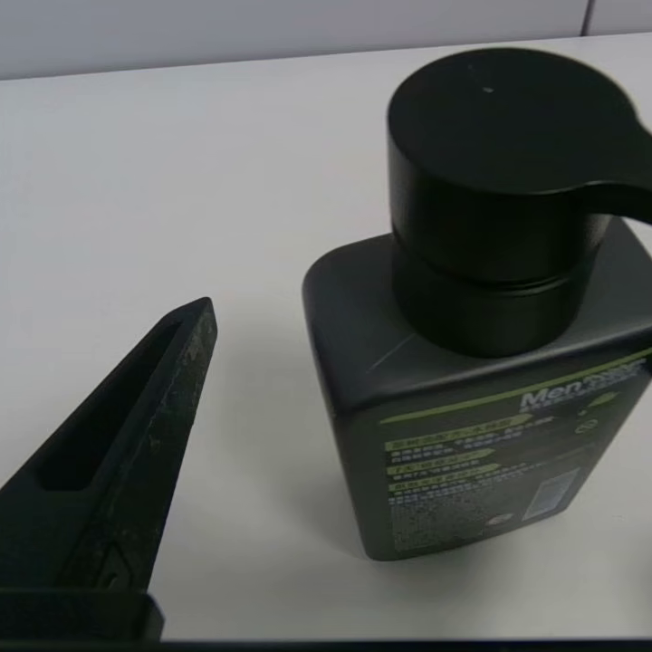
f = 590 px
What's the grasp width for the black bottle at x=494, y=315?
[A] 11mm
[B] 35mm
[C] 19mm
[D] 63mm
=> [D] 63mm
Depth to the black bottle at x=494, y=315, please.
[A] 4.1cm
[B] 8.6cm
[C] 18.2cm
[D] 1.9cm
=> [B] 8.6cm
